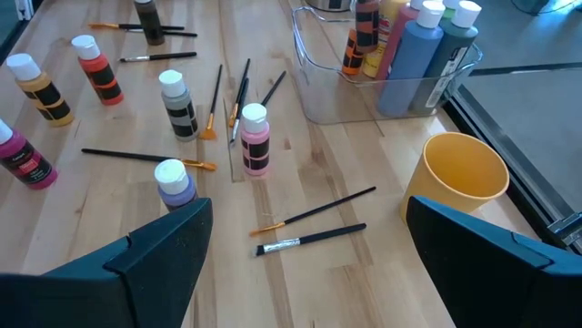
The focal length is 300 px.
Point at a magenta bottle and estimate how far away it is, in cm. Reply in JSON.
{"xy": [23, 160], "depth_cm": 32.2}
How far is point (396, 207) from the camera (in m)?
0.373
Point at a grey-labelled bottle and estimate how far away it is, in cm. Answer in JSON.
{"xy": [176, 97], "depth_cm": 35.9}
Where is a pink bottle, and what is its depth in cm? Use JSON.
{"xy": [255, 124], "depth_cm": 31.7}
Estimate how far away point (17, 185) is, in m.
0.358
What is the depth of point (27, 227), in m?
0.327
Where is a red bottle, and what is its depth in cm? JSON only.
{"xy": [94, 60], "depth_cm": 39.8}
